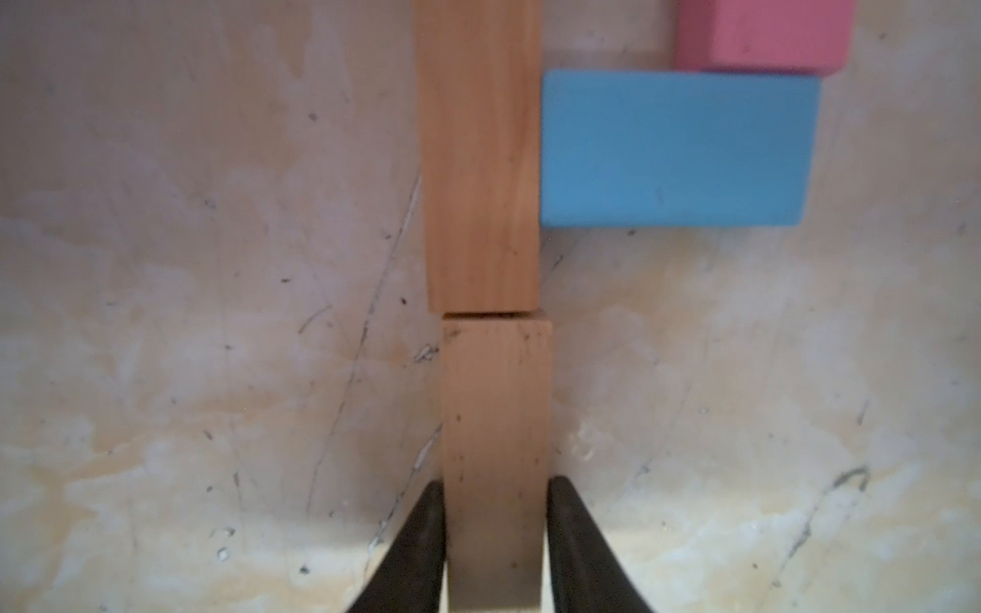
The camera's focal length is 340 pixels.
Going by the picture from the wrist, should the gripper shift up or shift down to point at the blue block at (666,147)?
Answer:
up
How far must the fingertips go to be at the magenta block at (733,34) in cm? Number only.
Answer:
11.3
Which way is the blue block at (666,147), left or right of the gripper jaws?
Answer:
right
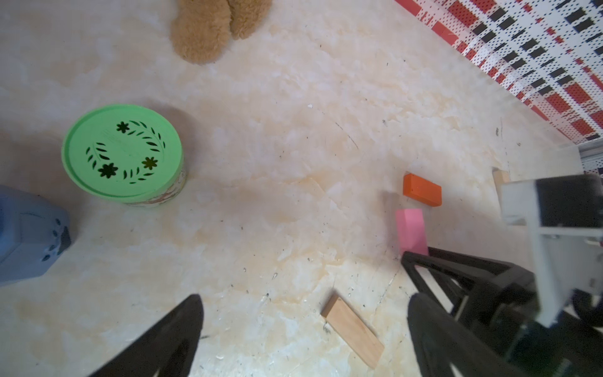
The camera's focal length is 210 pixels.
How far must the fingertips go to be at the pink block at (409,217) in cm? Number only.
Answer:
18.3
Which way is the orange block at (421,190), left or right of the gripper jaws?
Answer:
right
